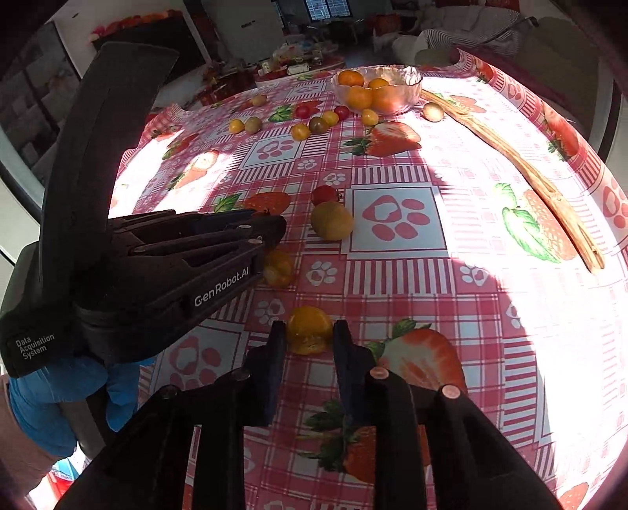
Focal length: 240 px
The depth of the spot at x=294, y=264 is 6 inches.
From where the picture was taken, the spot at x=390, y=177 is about 7 inches away.
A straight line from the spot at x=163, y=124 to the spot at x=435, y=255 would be 28 inches long.
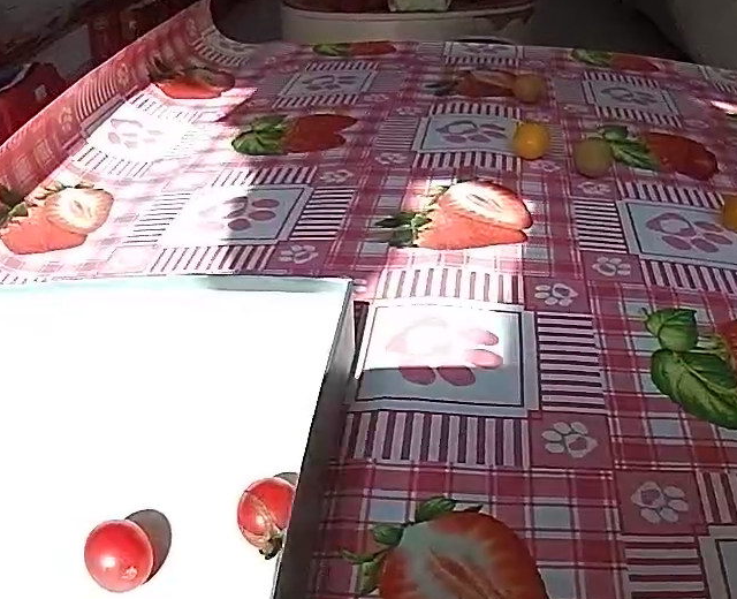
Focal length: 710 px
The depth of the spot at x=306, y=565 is 8 inches.
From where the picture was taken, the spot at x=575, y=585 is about 8 inches away.
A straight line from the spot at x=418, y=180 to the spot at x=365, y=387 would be 7 inches long.
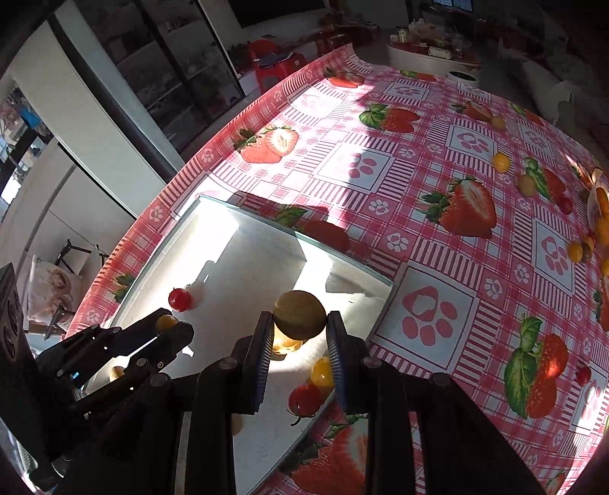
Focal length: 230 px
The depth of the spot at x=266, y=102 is 11 inches.
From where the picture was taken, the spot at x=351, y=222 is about 8 inches away.
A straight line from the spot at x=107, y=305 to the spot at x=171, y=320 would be 6 inches long.
